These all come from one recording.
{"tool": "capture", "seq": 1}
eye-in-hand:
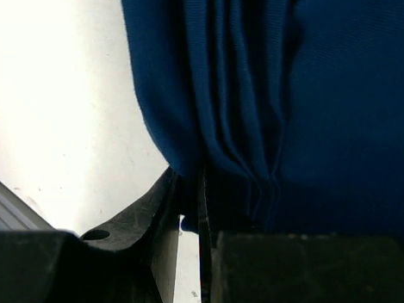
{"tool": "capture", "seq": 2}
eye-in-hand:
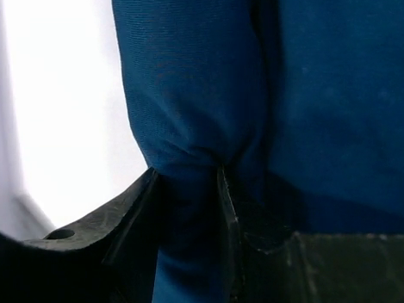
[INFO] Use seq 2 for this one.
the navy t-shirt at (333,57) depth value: 10.5 centimeters
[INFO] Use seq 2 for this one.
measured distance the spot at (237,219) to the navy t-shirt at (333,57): 5.9 centimeters
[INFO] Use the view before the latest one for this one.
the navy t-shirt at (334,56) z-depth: 9.9 centimeters
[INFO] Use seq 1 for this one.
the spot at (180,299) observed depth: 21.0 centimeters
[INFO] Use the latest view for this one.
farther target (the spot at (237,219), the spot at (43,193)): The spot at (43,193)
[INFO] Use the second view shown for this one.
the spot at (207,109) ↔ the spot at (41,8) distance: 30.1 centimeters
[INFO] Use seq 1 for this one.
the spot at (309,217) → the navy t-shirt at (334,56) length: 5.9 centimeters
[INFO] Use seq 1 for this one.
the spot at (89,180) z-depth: 23.8 centimeters
